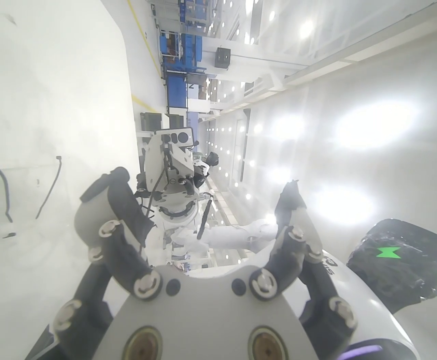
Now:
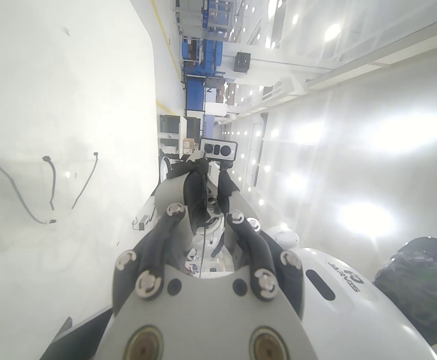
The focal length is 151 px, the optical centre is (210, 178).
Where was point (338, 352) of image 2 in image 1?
hidden
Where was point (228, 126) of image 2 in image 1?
[212, 123]
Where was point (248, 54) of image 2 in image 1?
[228, 50]
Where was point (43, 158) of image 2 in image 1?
out of view
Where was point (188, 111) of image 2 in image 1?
[171, 109]
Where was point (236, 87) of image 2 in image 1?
[218, 83]
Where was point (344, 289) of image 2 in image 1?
hidden
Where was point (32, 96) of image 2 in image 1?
out of view
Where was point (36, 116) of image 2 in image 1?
out of view
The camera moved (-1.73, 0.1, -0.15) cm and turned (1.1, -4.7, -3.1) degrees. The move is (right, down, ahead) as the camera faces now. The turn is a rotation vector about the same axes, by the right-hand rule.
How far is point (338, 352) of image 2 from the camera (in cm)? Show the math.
Same point in image 1: hidden, so can't triangulate
Depth by eye ≈ 25.9 cm
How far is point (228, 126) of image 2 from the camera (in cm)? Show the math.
Same point in image 1: (212, 123)
Lens distortion: small
Corrected for the turn = (212, 123) rotated by (-1.1, 4.7, 3.1) degrees = (227, 127)
Disparity in x = 227 − 228 = -1 px, too small to triangulate
Depth by eye ≈ 673.7 cm
